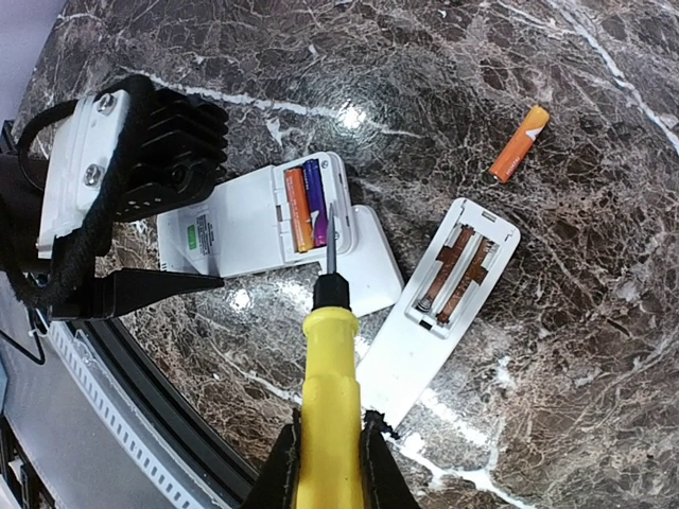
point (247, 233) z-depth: 0.194 m
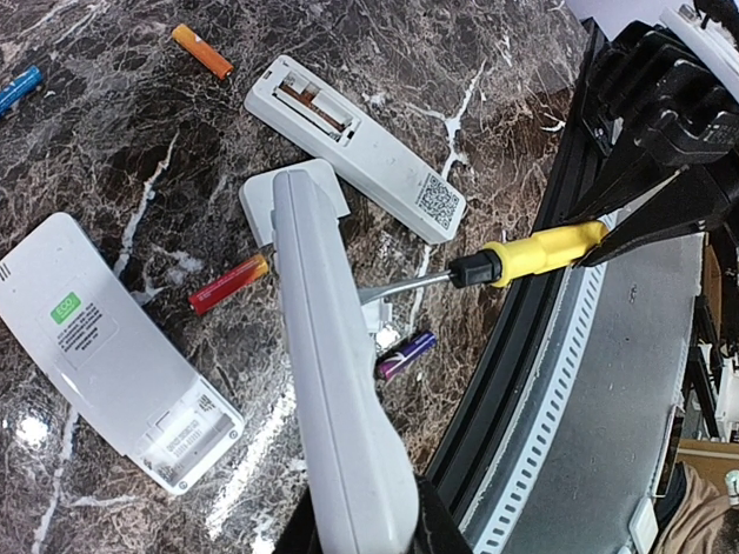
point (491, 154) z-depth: 0.308 m
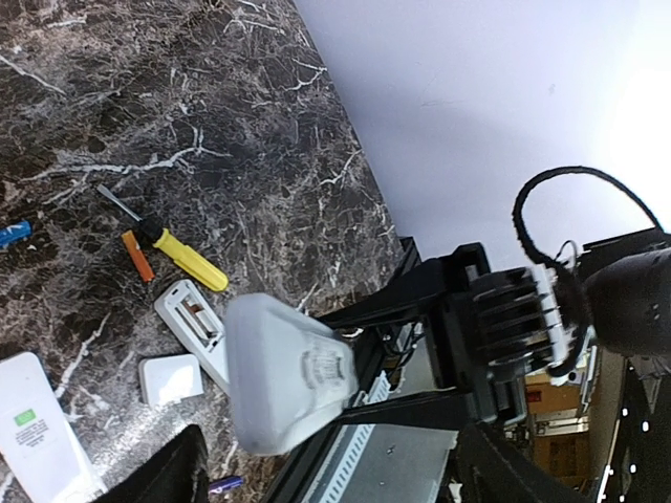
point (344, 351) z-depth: 0.174 m
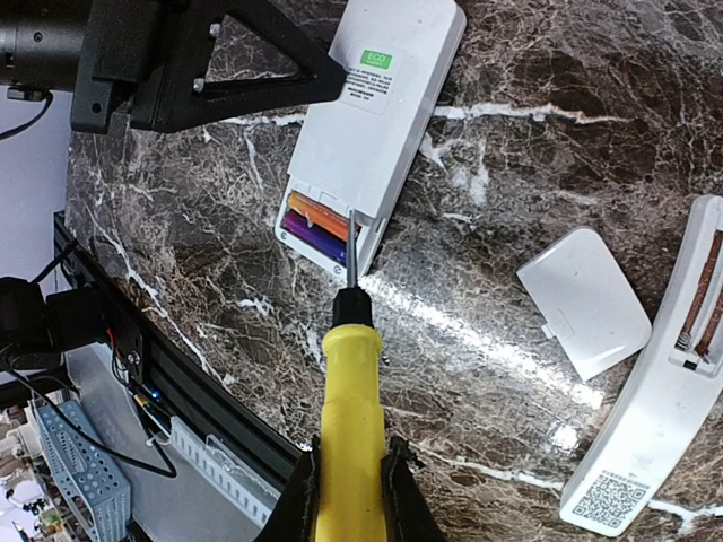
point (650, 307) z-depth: 0.122 m
